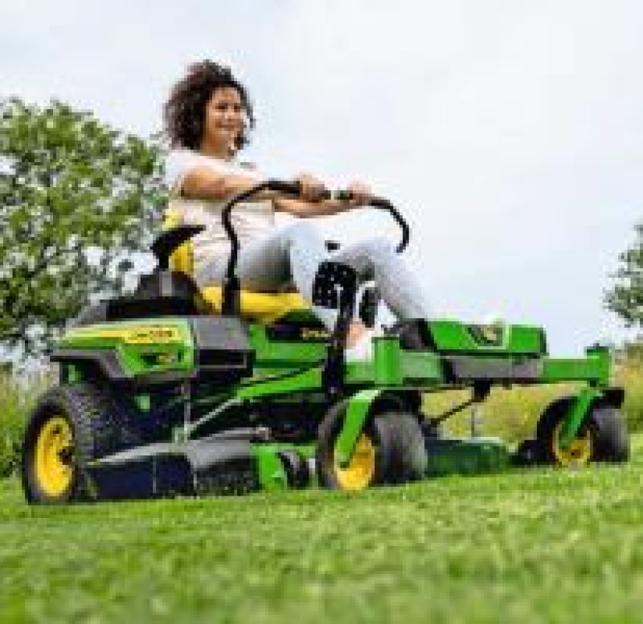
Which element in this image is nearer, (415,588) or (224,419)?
(415,588)

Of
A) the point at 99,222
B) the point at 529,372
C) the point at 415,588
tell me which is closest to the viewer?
the point at 415,588

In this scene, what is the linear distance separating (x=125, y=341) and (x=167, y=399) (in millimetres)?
362

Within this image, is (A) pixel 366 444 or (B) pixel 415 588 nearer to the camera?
(B) pixel 415 588

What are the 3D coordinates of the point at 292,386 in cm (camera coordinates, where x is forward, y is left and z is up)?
(779, 14, -35)

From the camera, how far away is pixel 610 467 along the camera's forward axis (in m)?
7.53

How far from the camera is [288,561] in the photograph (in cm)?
348

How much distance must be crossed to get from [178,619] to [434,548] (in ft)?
3.50

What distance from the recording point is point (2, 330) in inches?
1399

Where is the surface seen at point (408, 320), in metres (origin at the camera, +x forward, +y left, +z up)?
(7.61, -0.39, -0.04)

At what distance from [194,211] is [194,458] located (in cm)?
141

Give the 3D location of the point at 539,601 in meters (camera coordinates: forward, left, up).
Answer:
(2.49, -0.32, -0.43)

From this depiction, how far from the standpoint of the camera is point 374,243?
777 centimetres

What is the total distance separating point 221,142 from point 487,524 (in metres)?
4.88

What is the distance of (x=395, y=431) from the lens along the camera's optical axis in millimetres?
7074

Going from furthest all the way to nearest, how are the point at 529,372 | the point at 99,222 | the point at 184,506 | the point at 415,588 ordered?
the point at 99,222 > the point at 529,372 > the point at 184,506 > the point at 415,588

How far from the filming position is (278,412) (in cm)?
844

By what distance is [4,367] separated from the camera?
688 inches

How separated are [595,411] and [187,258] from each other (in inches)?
85.9

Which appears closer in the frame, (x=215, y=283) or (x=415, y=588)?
(x=415, y=588)

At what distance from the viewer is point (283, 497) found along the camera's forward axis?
264 inches

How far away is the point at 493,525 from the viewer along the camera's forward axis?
4.11m

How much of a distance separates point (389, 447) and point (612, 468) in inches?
41.3
